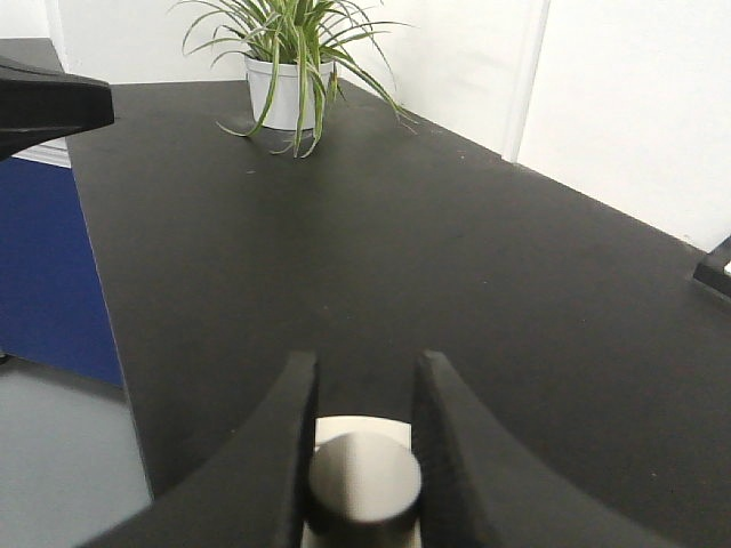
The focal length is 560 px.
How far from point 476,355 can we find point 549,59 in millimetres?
627

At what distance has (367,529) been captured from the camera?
9.0cm

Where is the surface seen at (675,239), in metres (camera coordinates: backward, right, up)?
(-0.800, 0.442, 0.021)

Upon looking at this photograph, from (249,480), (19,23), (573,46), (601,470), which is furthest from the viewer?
(19,23)

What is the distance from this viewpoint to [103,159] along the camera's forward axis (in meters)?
0.934

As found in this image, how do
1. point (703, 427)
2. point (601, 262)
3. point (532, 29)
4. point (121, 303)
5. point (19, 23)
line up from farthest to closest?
1. point (19, 23)
2. point (532, 29)
3. point (601, 262)
4. point (121, 303)
5. point (703, 427)

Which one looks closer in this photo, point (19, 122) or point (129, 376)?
point (19, 122)

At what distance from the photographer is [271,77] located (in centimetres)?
107.7

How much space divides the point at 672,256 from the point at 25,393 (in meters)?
1.553

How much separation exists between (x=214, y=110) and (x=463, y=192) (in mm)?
615

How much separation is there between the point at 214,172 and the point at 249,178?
2.47 inches

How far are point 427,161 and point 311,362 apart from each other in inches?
37.08

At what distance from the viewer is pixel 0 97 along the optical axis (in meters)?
0.274

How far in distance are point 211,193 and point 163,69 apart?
2.359 ft

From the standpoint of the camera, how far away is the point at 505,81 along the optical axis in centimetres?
105.1

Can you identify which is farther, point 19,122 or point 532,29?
point 532,29

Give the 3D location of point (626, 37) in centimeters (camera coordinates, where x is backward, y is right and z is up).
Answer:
(-81.8, 38.1, 31.4)

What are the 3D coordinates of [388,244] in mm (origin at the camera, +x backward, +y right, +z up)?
(-725, 33, 12)

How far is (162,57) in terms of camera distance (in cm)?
138.2

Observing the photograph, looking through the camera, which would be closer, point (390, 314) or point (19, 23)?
point (390, 314)

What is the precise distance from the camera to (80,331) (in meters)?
1.310

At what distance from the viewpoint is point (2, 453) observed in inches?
52.00

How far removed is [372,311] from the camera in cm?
58.9
